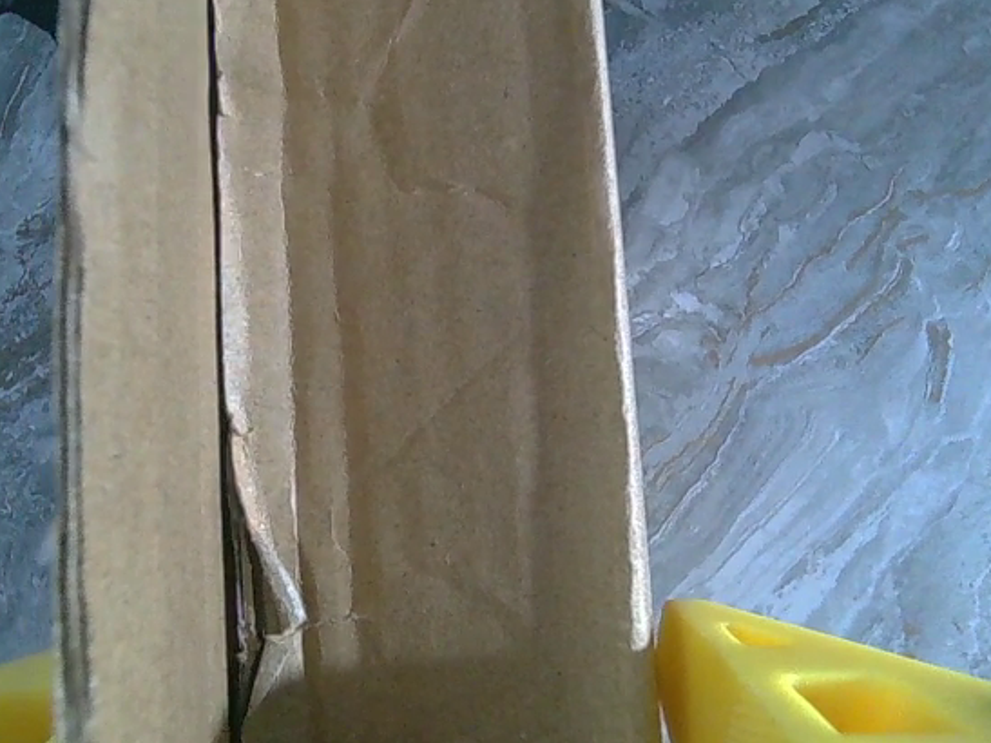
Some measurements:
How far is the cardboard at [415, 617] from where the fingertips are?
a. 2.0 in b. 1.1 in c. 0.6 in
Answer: c
